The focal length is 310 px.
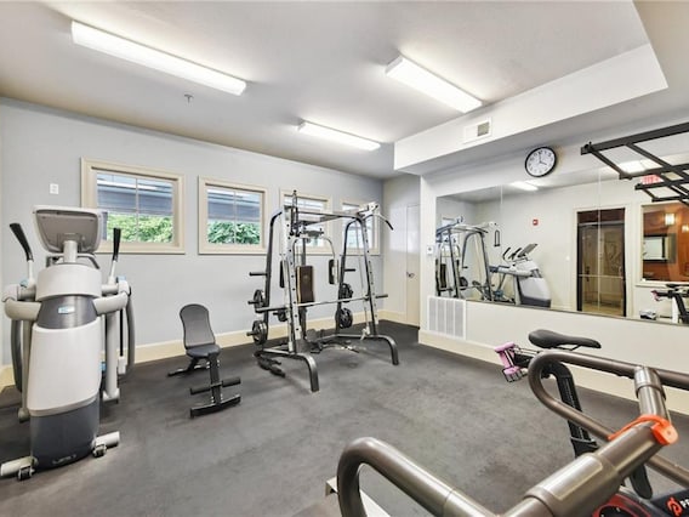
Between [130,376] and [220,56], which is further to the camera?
[130,376]

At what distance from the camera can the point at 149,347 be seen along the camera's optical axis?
4298 mm

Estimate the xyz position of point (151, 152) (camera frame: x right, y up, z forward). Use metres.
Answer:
(-2.61, 1.44, 4.38)

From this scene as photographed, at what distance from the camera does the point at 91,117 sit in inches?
157

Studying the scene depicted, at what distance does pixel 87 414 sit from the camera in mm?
2238

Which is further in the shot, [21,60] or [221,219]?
[221,219]

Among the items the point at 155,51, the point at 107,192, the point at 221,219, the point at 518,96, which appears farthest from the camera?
the point at 221,219

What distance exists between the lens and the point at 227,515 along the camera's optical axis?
5.64 ft

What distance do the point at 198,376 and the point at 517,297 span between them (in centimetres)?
409

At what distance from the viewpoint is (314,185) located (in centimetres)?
593

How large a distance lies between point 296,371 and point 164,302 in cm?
212

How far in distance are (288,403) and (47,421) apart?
5.50ft

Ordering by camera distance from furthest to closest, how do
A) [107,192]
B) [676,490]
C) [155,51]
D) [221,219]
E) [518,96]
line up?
[221,219] → [107,192] → [518,96] → [155,51] → [676,490]

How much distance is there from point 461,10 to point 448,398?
3.25m

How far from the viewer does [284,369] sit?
3937 millimetres

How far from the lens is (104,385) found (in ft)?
9.24

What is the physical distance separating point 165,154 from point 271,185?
1.56 m

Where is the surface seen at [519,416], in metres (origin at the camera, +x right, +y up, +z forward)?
(1.53, -1.38, 2.64)

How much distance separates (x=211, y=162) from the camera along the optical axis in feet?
15.9

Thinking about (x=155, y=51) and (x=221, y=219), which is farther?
(x=221, y=219)

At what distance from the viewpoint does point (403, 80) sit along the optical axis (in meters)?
2.91

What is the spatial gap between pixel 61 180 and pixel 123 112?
107 centimetres

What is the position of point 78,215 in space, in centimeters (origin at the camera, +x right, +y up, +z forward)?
(-202, 33, 249)
